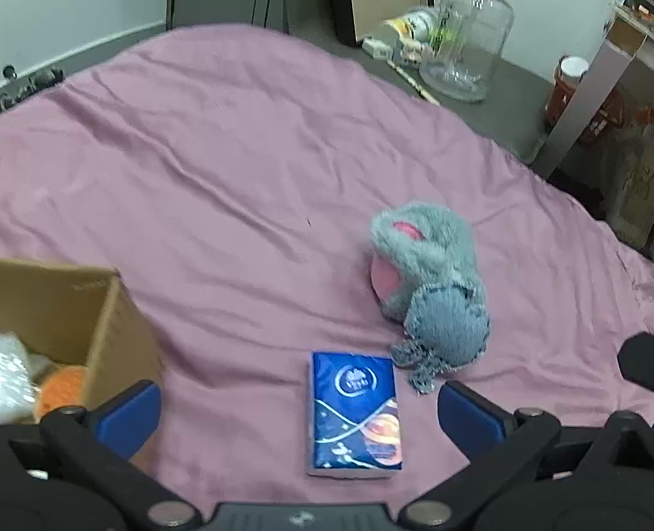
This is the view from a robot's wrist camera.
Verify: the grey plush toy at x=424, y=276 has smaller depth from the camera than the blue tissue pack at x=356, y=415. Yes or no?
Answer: no
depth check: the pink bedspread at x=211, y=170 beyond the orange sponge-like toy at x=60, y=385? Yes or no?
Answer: yes
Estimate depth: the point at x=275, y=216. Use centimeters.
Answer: The distance between the lens and the point at x=275, y=216 is 36.0 centimeters.
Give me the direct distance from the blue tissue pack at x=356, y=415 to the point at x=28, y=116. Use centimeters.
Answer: distance from the blue tissue pack at x=356, y=415 to the point at x=28, y=116 is roughly 45.1 centimeters
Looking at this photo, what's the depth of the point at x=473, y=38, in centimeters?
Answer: From where the picture was taken, the point at x=473, y=38 is about 57.6 centimeters away.
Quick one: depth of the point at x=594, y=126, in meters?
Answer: Measured from the camera, the point at x=594, y=126 is 0.598 meters away.
